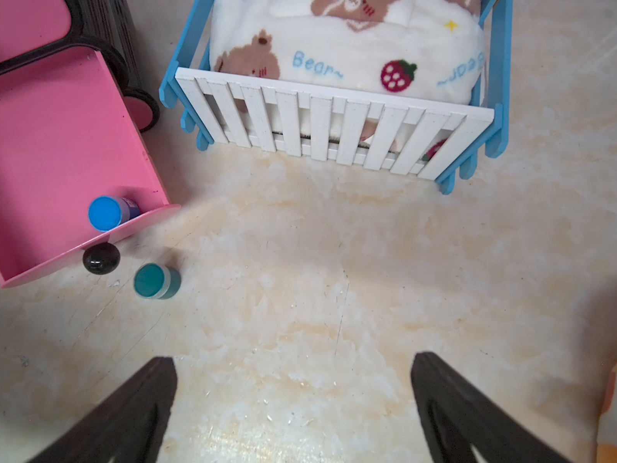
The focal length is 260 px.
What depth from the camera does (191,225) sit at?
0.298 m

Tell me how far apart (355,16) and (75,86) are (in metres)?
0.292

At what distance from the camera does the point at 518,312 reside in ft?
0.908

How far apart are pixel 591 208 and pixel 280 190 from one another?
340 millimetres

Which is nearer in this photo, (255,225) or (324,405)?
(324,405)

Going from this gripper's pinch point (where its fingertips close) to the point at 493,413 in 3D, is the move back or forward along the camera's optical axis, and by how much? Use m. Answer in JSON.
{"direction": "back", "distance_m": 0.026}

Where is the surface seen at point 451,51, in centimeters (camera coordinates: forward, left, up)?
(24.9, -13.2, 15.6)

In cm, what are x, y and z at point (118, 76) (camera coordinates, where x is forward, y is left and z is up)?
(25.2, 19.8, 14.9)

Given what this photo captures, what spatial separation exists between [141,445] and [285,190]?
25.7 centimetres

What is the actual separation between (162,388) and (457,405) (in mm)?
93

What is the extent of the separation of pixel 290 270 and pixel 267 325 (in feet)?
0.194

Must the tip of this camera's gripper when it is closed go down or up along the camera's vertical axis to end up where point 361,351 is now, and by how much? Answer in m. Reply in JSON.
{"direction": "down", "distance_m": 0.062}

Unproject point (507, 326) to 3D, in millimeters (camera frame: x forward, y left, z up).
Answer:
(273, -195, -87)

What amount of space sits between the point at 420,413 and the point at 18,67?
0.368 m

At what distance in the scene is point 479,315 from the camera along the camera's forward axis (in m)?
0.276

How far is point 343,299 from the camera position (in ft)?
0.914

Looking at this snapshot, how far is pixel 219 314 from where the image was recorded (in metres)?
0.274

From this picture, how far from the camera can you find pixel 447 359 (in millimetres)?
265

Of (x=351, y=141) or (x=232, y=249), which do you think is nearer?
(x=351, y=141)

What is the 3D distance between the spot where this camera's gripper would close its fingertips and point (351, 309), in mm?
189

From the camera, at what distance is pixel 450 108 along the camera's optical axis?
0.214 m

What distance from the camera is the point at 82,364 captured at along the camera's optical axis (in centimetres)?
25.9

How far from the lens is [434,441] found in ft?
0.293

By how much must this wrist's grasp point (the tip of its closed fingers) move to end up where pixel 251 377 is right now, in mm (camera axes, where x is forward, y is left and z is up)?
(163, 52, -87)
